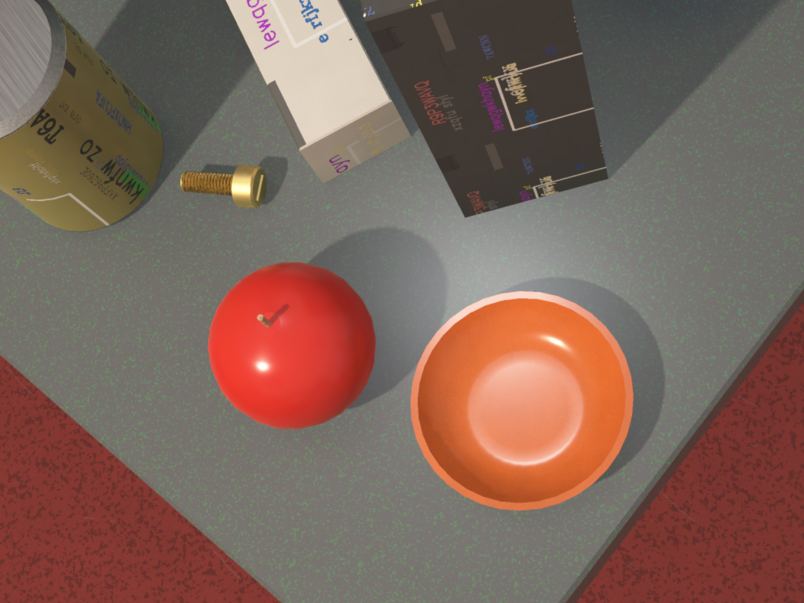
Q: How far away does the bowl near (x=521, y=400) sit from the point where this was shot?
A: Around 0.557 m
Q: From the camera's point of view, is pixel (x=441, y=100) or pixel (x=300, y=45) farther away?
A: Pixel (x=300, y=45)
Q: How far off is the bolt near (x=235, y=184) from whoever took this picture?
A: Around 0.600 m
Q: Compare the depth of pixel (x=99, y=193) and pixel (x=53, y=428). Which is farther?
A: Pixel (x=53, y=428)
